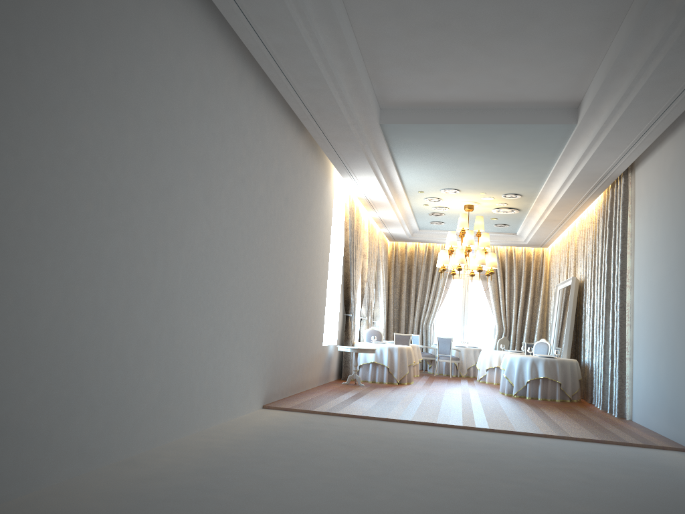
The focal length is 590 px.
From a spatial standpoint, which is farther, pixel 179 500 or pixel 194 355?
pixel 194 355

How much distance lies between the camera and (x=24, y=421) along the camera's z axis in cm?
366

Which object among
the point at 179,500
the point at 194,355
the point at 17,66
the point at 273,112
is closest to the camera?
the point at 17,66

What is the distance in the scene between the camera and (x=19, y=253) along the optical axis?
3.56 m

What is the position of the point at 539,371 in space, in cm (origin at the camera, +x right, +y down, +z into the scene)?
(396, 229, 1192)

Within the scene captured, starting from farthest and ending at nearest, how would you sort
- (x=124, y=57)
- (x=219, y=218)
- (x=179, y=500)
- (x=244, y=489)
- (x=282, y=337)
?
(x=282, y=337), (x=219, y=218), (x=124, y=57), (x=244, y=489), (x=179, y=500)

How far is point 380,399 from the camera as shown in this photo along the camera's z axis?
9862 mm

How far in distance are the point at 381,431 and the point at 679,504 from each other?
323cm

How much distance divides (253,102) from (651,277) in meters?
6.34

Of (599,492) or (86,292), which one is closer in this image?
(86,292)

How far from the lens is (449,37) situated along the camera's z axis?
6.87 m

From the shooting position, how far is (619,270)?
10138mm

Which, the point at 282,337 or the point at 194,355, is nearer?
the point at 194,355

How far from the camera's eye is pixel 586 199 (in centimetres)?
1193

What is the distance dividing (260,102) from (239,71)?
75 centimetres

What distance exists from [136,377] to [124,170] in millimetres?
1697

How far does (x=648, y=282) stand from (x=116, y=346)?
776 centimetres

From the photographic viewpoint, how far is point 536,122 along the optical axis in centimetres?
876

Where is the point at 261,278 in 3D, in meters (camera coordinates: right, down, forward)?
(-1.07, 0.28, 7.89)

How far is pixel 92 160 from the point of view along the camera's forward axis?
421cm

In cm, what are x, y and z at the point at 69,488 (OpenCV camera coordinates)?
(-179, 153, 390)

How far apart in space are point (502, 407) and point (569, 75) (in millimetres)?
5456

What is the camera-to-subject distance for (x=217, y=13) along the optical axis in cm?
614
